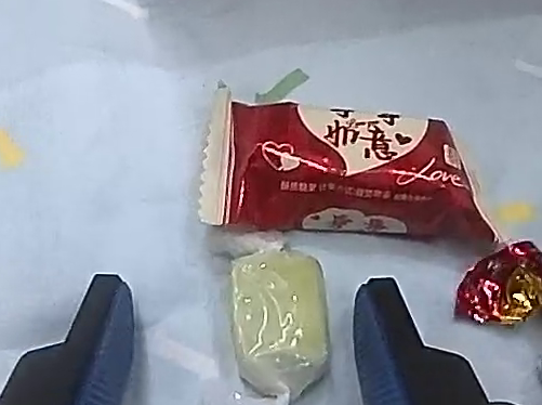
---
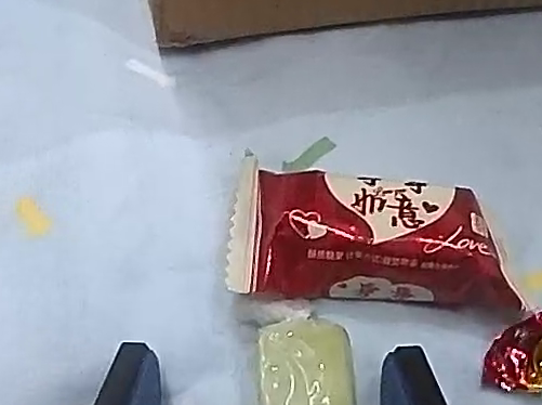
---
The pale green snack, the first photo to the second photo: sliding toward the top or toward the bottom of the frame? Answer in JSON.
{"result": "toward the bottom"}

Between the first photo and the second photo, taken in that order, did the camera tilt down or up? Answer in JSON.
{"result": "up"}

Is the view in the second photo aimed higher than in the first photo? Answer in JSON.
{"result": "yes"}

